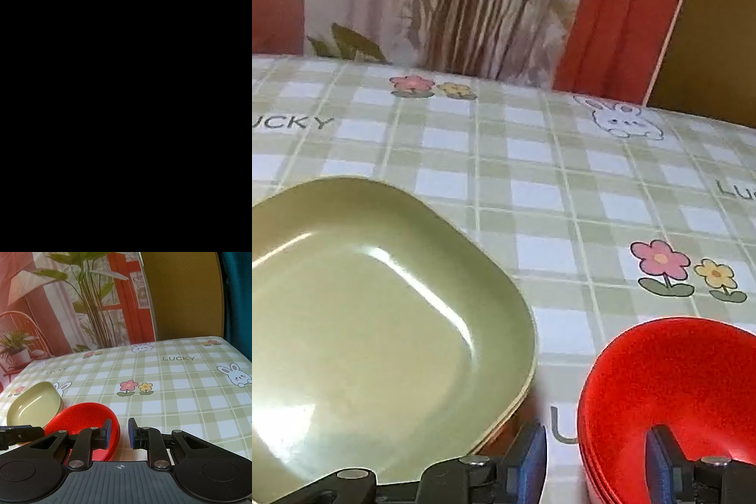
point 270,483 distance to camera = 175mm.
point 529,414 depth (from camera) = 246mm.
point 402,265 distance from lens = 259mm.
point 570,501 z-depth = 212mm.
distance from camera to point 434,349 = 237mm.
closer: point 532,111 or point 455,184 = Point 455,184.
